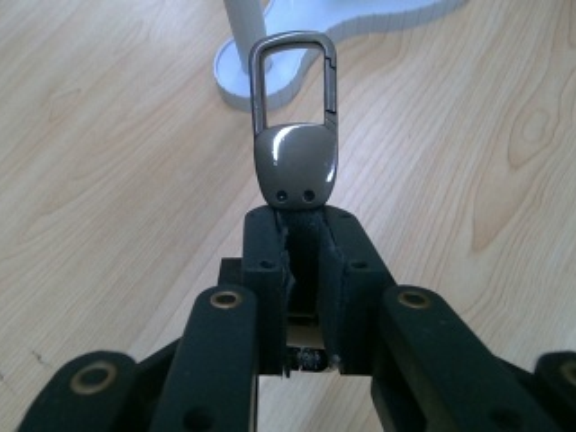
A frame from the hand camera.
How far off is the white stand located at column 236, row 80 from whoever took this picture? 25.0 cm
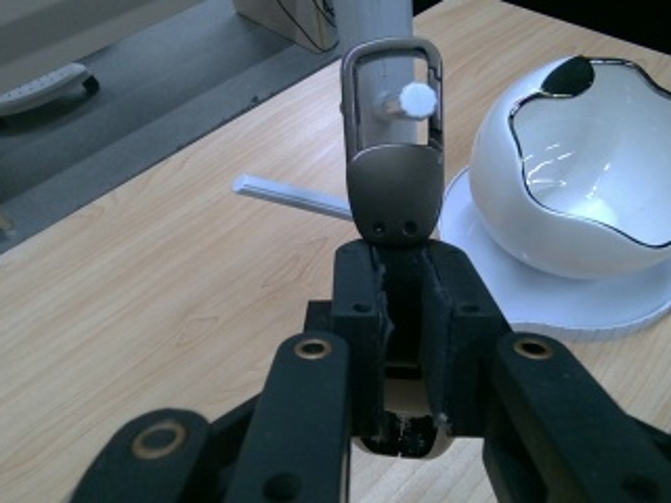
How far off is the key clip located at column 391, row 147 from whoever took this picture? 10.4 cm
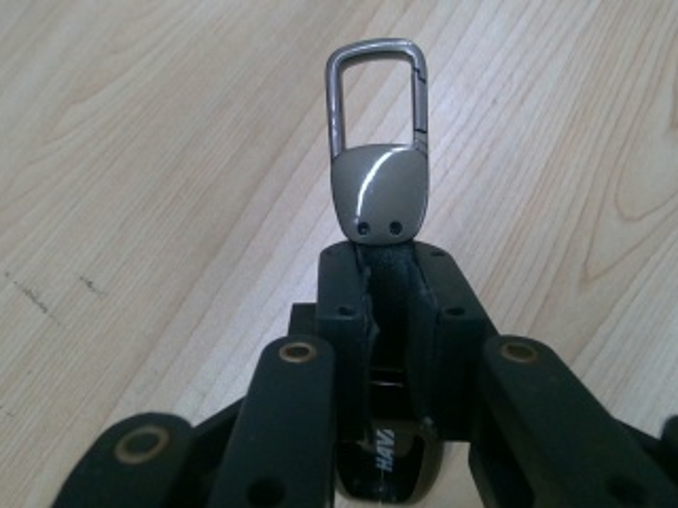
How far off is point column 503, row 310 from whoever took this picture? 17.5 cm
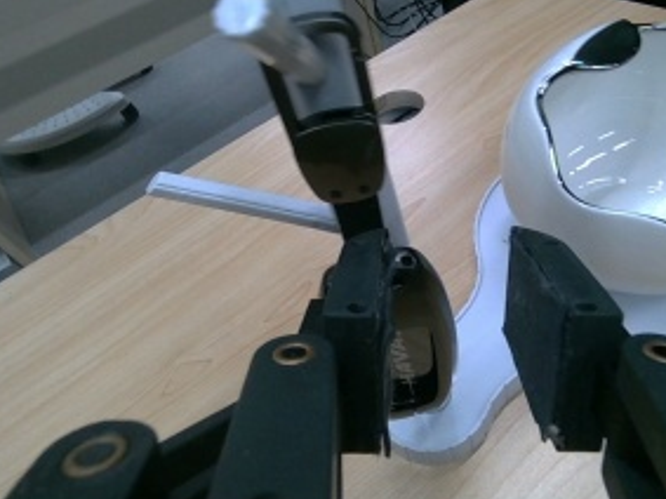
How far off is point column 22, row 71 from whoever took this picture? 122.0 cm
